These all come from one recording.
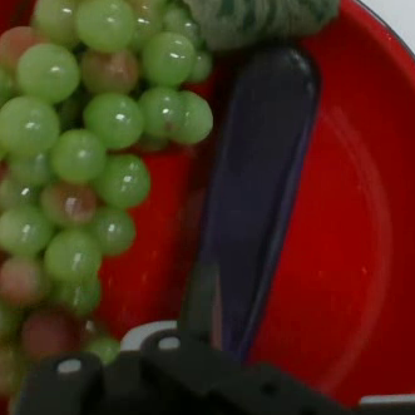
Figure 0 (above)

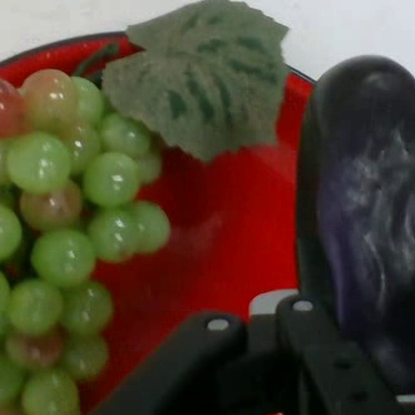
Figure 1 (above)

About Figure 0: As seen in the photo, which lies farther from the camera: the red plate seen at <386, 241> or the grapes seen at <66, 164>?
the red plate

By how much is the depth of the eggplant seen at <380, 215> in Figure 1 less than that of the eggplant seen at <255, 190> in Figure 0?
108 millimetres

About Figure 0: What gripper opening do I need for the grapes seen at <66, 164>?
18 millimetres

